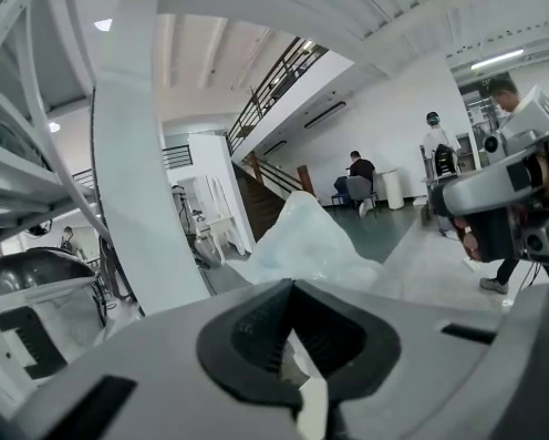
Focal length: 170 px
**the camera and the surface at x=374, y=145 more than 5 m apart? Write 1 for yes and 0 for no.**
0

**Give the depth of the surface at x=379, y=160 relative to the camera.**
2.72 m

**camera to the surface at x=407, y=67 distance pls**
1.54 m

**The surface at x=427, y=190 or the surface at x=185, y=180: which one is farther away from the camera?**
the surface at x=185, y=180

